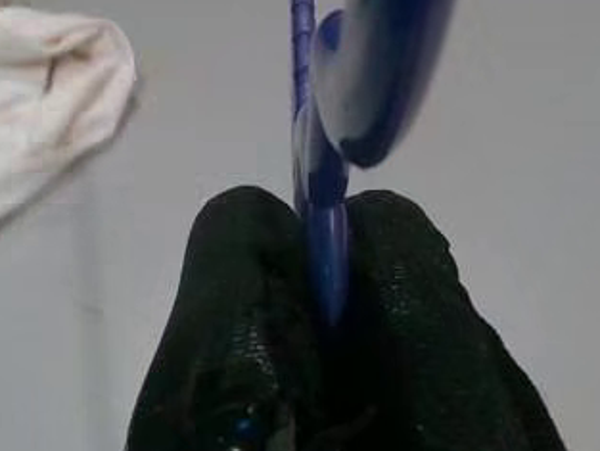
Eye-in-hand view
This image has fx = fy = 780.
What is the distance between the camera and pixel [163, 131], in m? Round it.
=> That's 0.33 m.
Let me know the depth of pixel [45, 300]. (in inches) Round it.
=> That's 10 in.
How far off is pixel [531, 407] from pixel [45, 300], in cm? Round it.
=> It's about 23 cm.
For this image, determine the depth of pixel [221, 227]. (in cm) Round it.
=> Estimated at 8 cm.
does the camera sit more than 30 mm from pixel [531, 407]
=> Yes
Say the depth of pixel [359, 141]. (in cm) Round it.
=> Roughly 6 cm.
